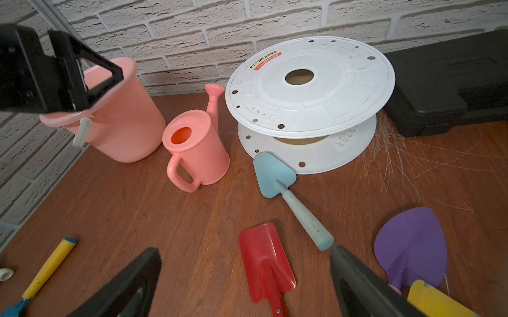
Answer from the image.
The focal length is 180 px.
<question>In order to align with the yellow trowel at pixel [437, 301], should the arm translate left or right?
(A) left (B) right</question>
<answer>B</answer>
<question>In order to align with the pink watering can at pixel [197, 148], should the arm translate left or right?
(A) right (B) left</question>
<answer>B</answer>
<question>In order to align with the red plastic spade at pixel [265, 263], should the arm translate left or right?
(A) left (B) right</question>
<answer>B</answer>
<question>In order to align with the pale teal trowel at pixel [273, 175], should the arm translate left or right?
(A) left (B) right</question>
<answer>B</answer>
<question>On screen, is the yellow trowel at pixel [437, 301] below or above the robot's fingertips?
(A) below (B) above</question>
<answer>A</answer>
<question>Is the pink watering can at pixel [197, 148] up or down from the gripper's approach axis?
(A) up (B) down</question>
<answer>B</answer>
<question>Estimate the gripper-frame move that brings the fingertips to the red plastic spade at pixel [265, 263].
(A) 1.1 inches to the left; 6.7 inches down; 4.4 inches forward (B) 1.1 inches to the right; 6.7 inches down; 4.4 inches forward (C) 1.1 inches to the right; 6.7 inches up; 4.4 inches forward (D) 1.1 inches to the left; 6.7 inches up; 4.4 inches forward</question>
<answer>B</answer>
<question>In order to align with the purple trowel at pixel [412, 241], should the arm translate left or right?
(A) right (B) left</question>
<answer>A</answer>
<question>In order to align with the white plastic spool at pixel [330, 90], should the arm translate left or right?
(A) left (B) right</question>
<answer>B</answer>
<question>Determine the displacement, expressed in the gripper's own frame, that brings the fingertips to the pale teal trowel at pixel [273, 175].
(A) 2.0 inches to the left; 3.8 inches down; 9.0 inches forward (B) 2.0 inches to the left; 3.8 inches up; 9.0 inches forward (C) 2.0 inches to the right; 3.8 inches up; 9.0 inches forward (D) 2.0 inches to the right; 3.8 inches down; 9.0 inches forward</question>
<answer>D</answer>
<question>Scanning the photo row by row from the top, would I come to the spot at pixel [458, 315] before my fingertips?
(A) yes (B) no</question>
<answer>B</answer>
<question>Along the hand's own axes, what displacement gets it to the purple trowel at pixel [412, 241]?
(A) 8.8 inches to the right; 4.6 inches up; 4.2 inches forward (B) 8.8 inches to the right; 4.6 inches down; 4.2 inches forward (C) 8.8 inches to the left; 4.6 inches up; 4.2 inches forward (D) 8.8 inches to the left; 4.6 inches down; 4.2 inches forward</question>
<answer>B</answer>
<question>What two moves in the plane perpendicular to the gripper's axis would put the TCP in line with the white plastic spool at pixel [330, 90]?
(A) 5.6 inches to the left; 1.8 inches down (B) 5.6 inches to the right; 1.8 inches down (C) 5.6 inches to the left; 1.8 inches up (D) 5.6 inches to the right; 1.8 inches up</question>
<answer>D</answer>
